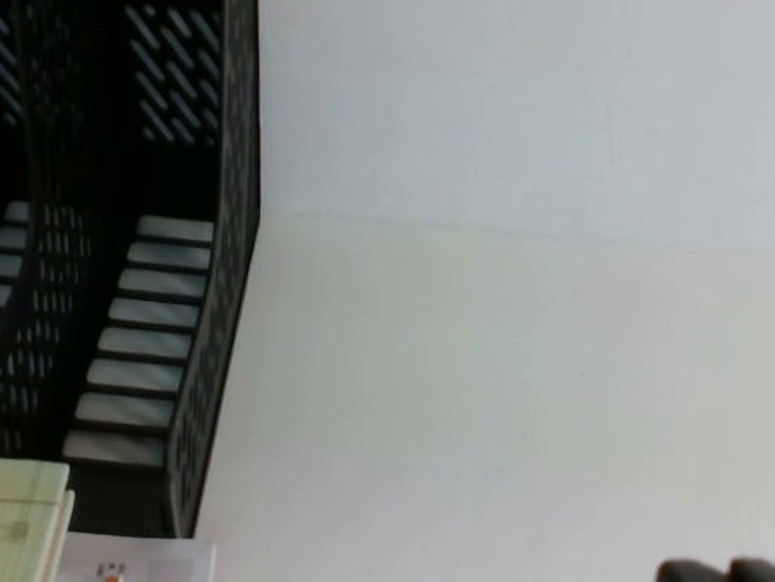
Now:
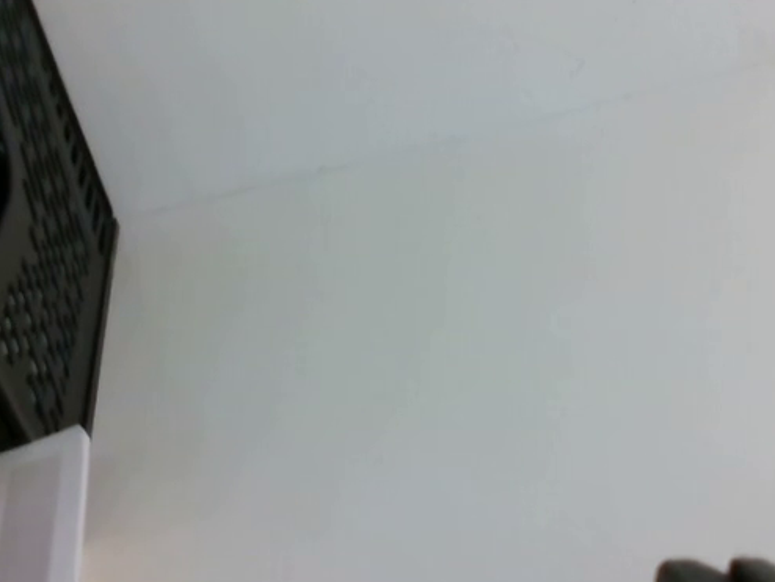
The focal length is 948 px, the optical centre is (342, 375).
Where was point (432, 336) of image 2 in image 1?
[516, 488]
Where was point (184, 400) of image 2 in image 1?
[288, 473]
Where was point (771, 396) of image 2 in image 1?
out of view
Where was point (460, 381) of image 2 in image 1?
[527, 553]
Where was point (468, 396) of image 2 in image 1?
[530, 572]
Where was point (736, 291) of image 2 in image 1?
out of view
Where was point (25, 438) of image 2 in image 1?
[168, 533]
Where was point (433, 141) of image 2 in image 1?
[573, 236]
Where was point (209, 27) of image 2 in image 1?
[411, 88]
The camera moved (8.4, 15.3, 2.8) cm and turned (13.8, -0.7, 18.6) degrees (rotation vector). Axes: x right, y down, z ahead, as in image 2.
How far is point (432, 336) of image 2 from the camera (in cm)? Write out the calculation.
In image 1: (516, 488)
Lens distortion: small
Corrected for the turn = (516, 488) rotated by (-13.8, 0.7, -18.6) degrees = (604, 659)
Disparity in y = 659 − 336 = 323 px
Pixels from centre = 659 − 375 = 284 px
Depth = (focal length × move down − pixels from centre × move ahead) ÷ disparity = (948 × 15.3 − 284 × 2.8) ÷ 323 = (14504.4 − 795.2) ÷ 323 = 13709.2 ÷ 323 = 42.4 cm
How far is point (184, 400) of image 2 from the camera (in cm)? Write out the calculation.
In image 1: (288, 473)
Lens distortion: small
Corrected for the turn = (288, 473) rotated by (-13.8, 0.7, -18.6) degrees = (371, 721)
Disparity in y = 721 − 400 = 321 px
Pixels from centre = 721 − 375 = 346 px
Depth = (focal length × move down − pixels from centre × move ahead) ÷ disparity = (948 × 15.3 − 346 × 2.8) ÷ 321 = (14504.4 − 968.8) ÷ 321 = 13535.6 ÷ 321 = 42.2 cm
